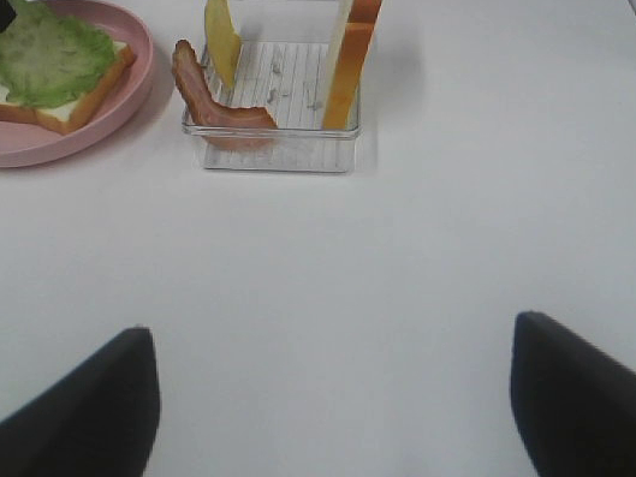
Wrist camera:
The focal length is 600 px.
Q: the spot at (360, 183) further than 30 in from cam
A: No
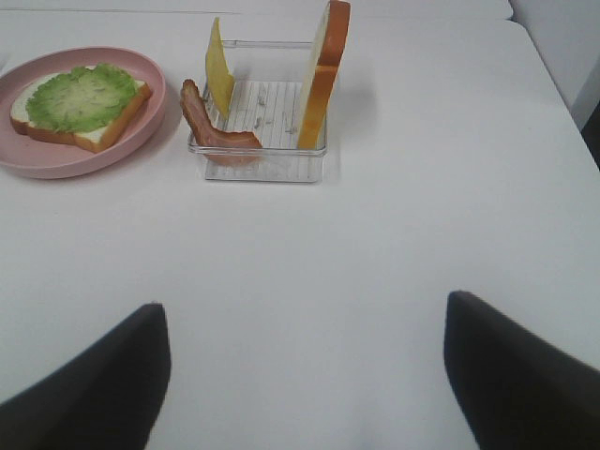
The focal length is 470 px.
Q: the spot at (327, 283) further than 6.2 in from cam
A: Yes
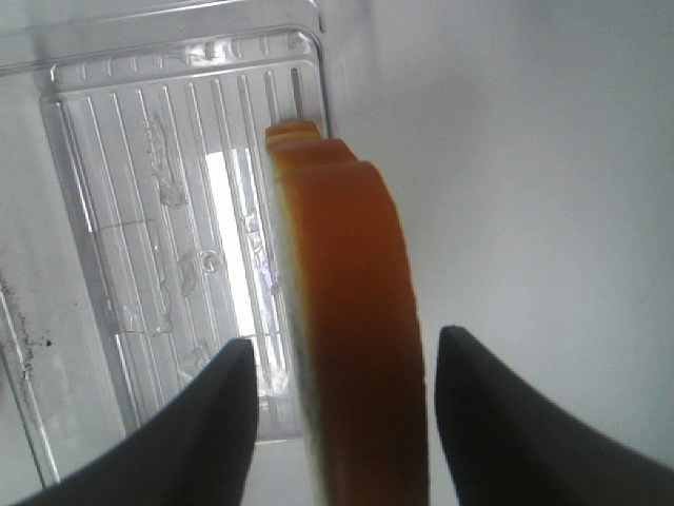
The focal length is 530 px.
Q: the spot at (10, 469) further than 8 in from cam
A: Yes
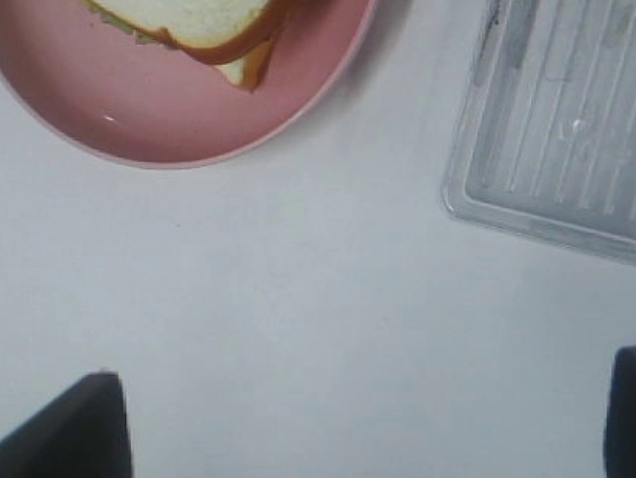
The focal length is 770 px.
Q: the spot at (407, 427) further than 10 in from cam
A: Yes
